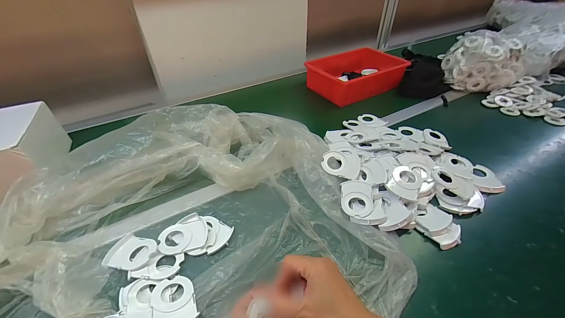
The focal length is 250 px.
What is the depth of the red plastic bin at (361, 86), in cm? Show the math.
Edge pixels: (308, 88), (410, 62)
Physical size: about 35.1 cm
Size in pixels = sqrt((410 - 308)^2 + (88 - 62)^2) = 105 px
Distance = focal length * physical size / size in pixels = 250 * 35.1 / 105 = 83.6 cm
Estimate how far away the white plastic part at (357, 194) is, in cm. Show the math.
Edge pixels: (357, 180), (357, 216)
Physical size: about 6.5 cm
Size in pixels = 216 - 180 = 36 px
Distance = focal length * physical size / size in pixels = 250 * 6.5 / 36 = 45.1 cm
